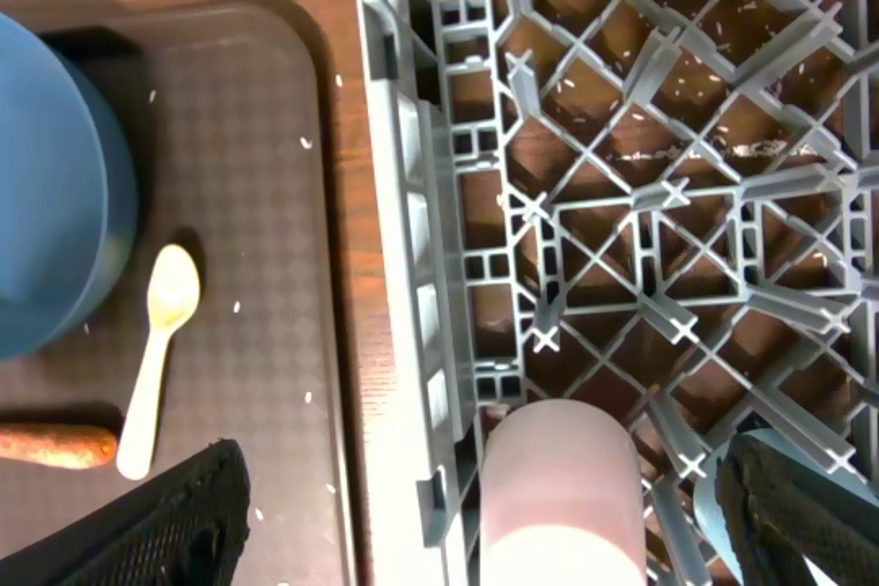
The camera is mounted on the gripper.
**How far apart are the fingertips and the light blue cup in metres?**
0.378 m

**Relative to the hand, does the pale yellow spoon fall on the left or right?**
Left

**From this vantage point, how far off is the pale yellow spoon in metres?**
0.320 m

